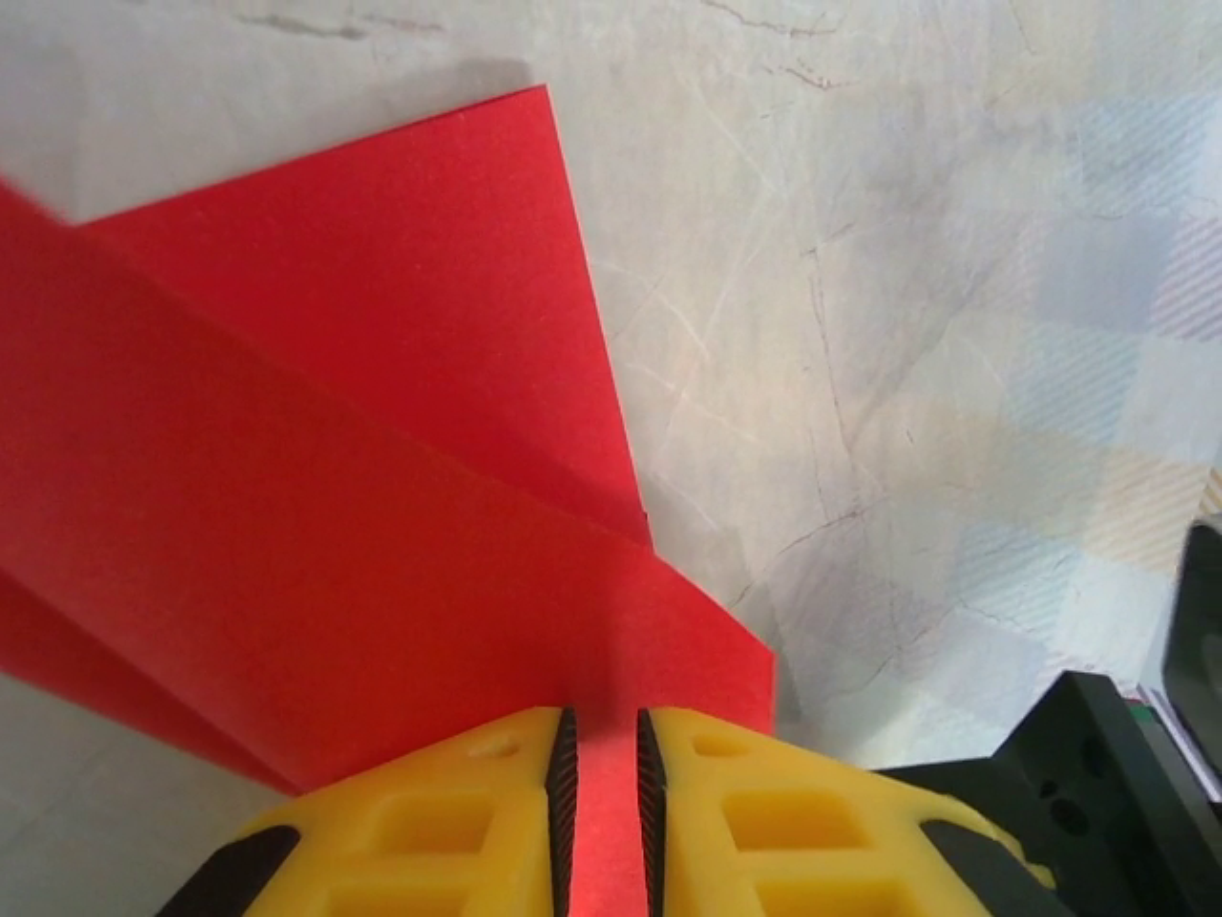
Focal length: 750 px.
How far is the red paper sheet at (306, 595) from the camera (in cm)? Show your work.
True size ≈ 3.3 cm
Edges: (229, 734), (397, 434)
Size in the image = √((397 − 229)² + (734 − 434)²) = 344 px
Distance = focal length × true size / size in the image = 750 × 3.3 / 344 = 7.2 cm
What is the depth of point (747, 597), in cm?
13.2
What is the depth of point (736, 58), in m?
0.095
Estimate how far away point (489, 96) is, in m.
0.074
